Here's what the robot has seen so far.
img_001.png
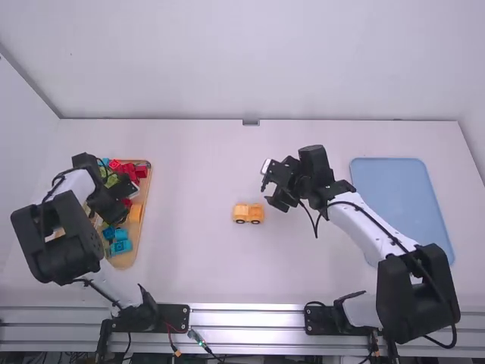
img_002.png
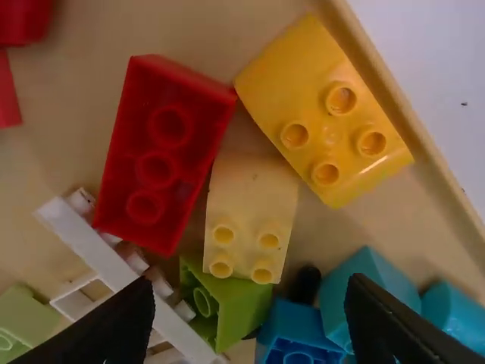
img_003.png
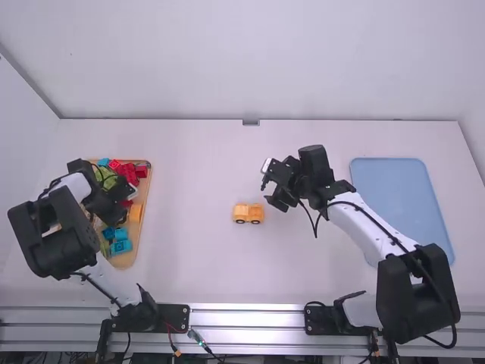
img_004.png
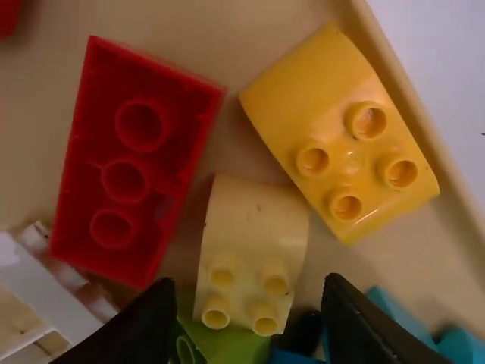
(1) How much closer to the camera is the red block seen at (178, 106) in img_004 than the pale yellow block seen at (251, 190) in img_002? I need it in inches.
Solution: 1.2 inches
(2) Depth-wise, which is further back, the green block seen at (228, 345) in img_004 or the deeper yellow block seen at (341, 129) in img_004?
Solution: the green block
